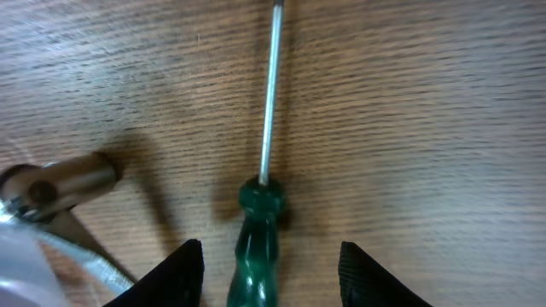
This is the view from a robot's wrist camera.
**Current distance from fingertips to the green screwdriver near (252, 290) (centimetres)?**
The green screwdriver near (252, 290) is 1.5 centimetres away.

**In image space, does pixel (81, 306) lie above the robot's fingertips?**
No.

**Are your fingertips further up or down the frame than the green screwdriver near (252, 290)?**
In the frame, the fingertips appear further up.

